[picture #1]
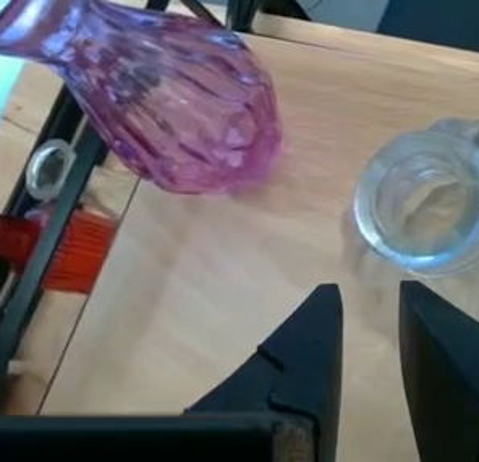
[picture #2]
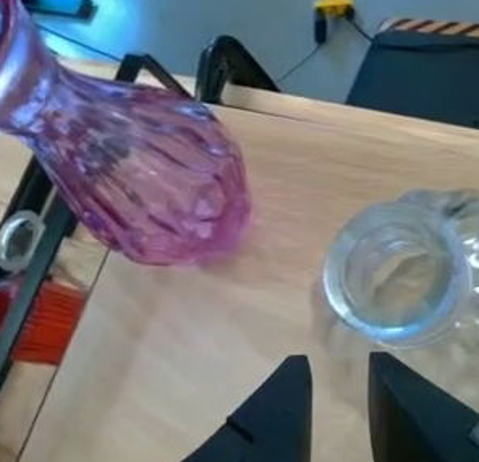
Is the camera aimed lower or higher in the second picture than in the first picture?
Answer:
higher
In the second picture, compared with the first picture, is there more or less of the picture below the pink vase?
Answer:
less
